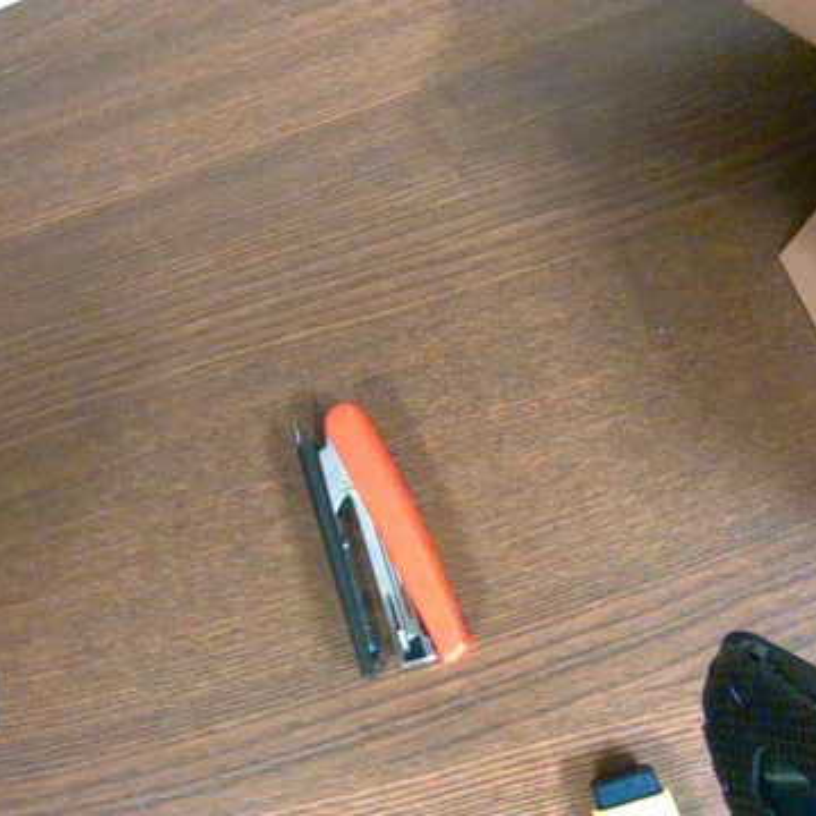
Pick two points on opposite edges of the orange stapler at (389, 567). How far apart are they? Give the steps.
Real size ≈ 10.0 cm
Endpoints: (341, 403), (418, 664)
Size in pixels = √((418 − 341)² + (664 − 403)²) = 272 px
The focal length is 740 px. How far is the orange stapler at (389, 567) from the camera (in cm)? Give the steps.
Depth = focal length × real size ÷ size in pixels = 740 × 10.0 ÷ 272 = 27.2 cm
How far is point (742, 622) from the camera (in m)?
0.261
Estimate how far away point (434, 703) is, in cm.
27.5
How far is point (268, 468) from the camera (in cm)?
31.0
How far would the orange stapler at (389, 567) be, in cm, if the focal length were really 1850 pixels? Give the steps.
Depth = focal length × real size ÷ size in pixels = 1850 × 10.0 ÷ 272 = 68.0 cm
